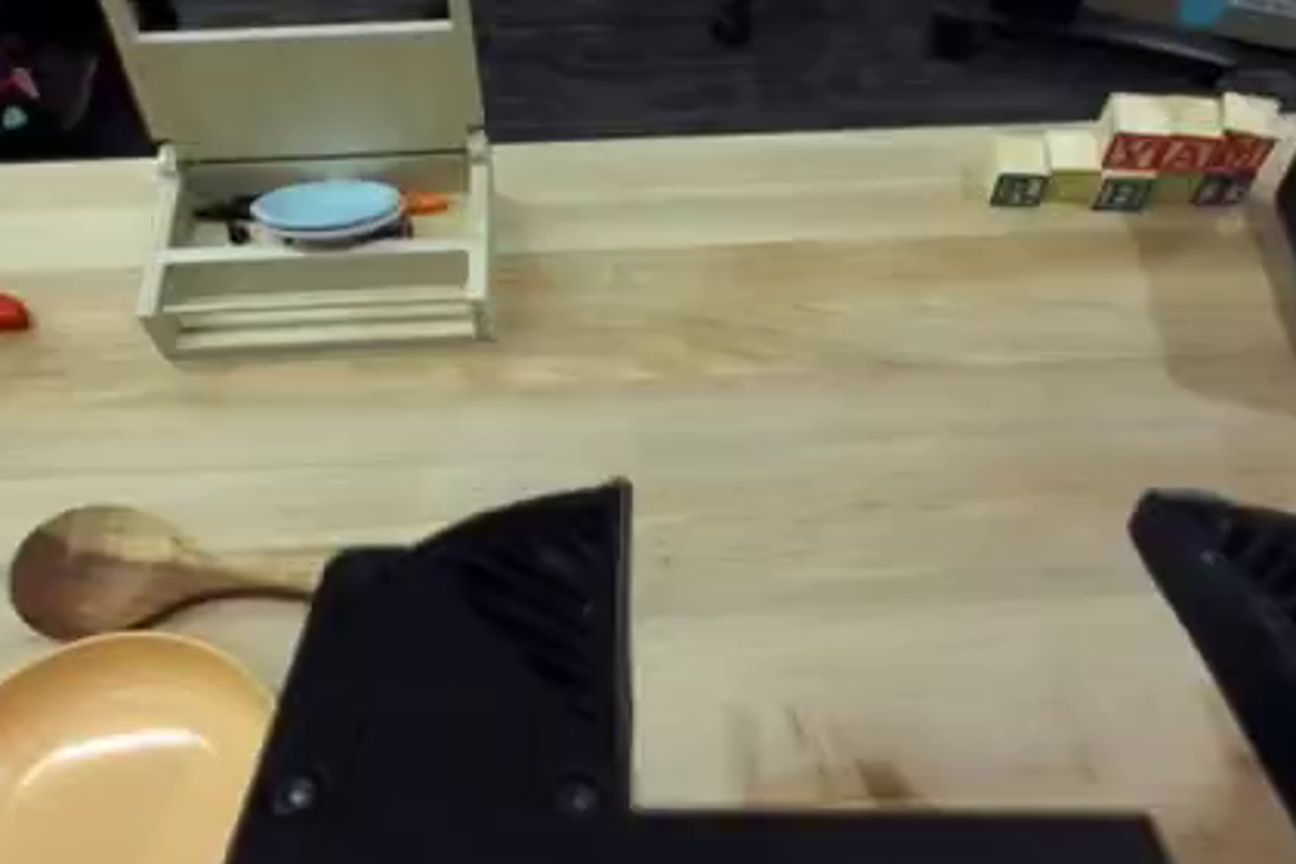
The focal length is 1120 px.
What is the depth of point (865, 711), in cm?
52.8
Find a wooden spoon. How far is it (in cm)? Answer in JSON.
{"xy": [106, 572], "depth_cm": 55.6}
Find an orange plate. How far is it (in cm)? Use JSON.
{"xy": [66, 822], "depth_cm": 50.7}
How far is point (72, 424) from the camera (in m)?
0.61
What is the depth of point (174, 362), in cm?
63.1
